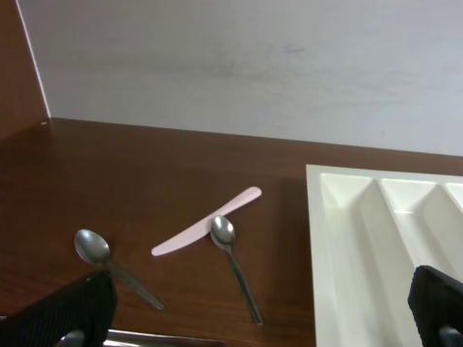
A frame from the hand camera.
Prompt: What's the horizontal offset of the pink knife at (194, 232) from the tool tip in this view?
1: right by 3.3 inches
2: left by 3.3 inches
Response: 2

Prompt: How much approach distance remains between the fingertips and the spoon at (222, 229)?
1: 8.5 inches
2: 34.6 inches
3: 17.1 inches
Response: 1

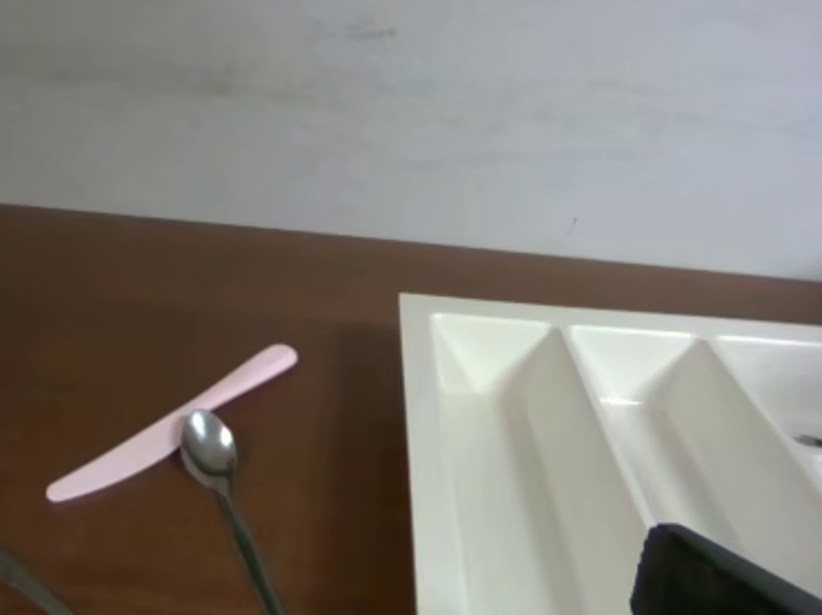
Prompt: What's the horizontal offset of the pink knife at (143, 449) from the tool tip in this view?
1: right by 3.3 inches
2: left by 3.3 inches
Response: 2

Prompt: How much approach distance remains between the fingertips and the spoon at (207, 442)?
1: 8.5 inches
2: 18.3 inches
3: 5.8 inches
4: 12.5 inches
Response: 1

